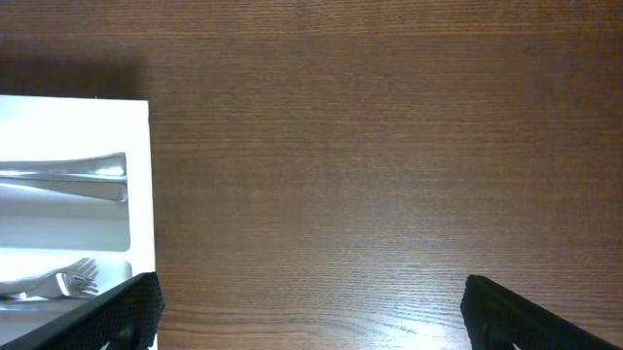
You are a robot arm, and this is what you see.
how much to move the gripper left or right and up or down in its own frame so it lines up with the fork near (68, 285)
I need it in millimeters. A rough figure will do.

Left 223 mm, then down 143 mm.

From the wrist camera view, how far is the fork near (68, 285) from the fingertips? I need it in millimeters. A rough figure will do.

302 mm.

